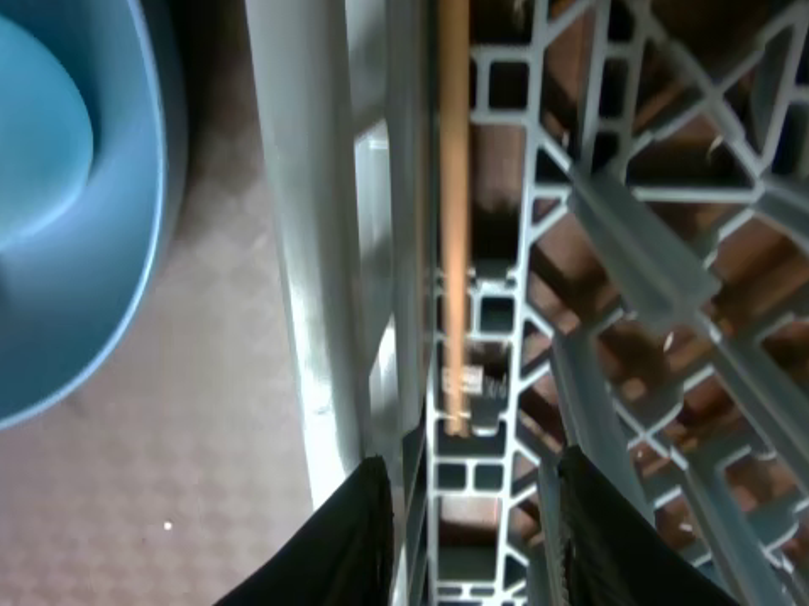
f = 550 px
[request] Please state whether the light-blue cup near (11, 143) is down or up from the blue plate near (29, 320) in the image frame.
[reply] up
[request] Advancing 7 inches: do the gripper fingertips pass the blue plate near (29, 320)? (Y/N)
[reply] Y
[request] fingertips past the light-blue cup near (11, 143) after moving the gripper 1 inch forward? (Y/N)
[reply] N
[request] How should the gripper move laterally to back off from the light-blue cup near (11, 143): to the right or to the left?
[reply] right
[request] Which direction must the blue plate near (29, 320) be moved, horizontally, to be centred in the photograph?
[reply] right
